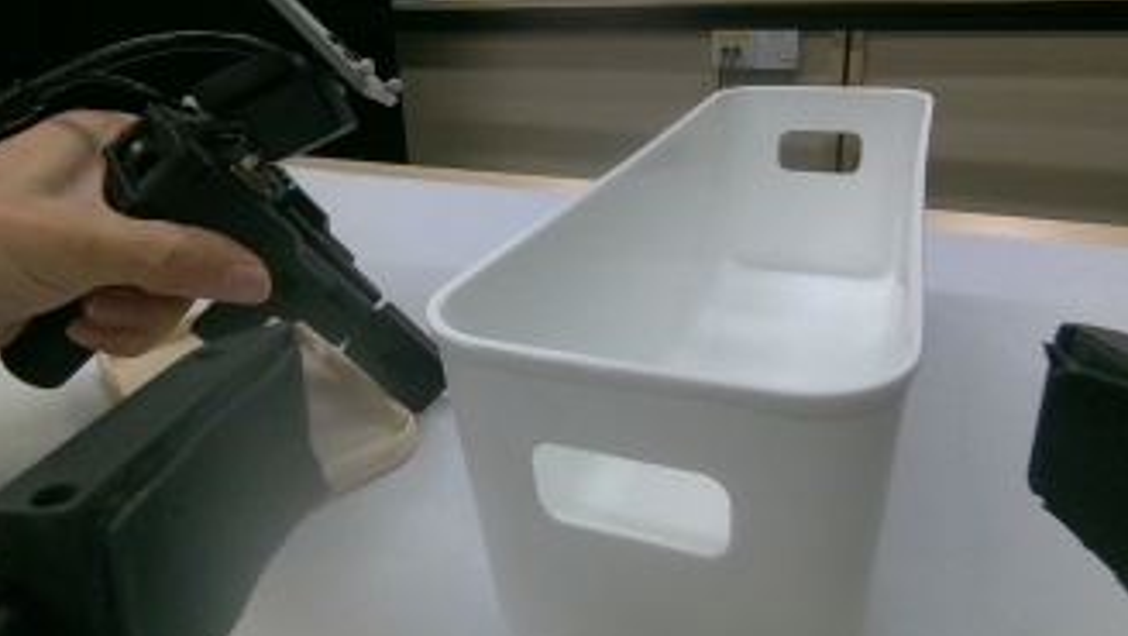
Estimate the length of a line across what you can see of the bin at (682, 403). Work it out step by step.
Actual size: about 8.7 cm
Edge pixels: (452, 386), (902, 403)
Size in pixels = sqrt((902 - 452)^2 + (403 - 386)^2) = 450 px
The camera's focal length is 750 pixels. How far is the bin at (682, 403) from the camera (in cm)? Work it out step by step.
Depth = focal length * actual size / size in pixels = 750 * 8.7 / 450 = 14.5 cm
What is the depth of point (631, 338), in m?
0.282
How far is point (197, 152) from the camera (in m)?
0.232
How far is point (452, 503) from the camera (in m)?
0.249
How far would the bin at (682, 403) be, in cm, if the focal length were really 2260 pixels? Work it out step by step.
Depth = focal length * actual size / size in pixels = 2260 * 8.7 / 450 = 43.7 cm
